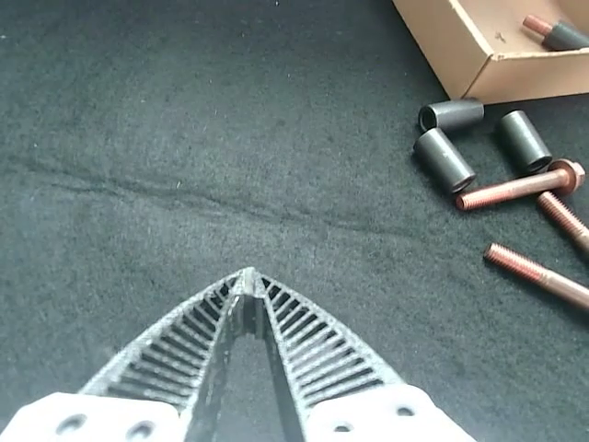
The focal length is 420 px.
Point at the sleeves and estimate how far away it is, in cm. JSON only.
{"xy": [444, 158], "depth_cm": 21.4}
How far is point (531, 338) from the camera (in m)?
0.189
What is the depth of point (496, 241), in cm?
21.0
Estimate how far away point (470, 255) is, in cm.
20.4
